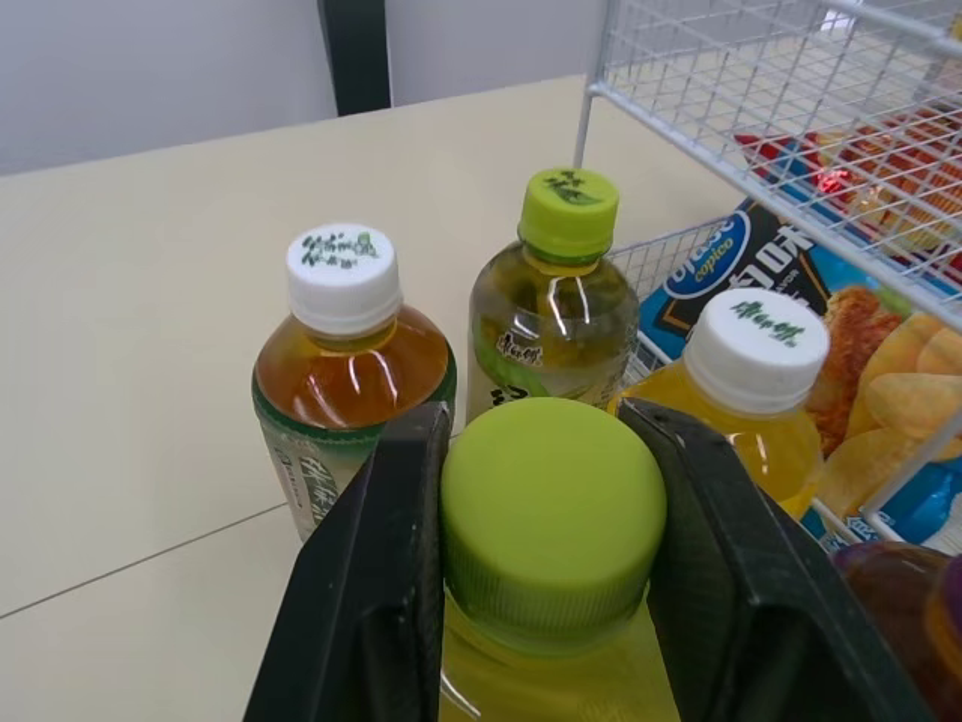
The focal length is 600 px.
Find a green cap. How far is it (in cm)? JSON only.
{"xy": [552, 489], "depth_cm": 7.8}
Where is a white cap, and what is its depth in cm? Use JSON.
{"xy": [341, 263], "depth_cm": 15.4}
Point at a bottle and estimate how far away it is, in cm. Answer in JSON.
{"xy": [355, 357], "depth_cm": 16.8}
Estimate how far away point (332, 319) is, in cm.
15.6
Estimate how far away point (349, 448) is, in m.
0.171
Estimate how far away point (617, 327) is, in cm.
20.2
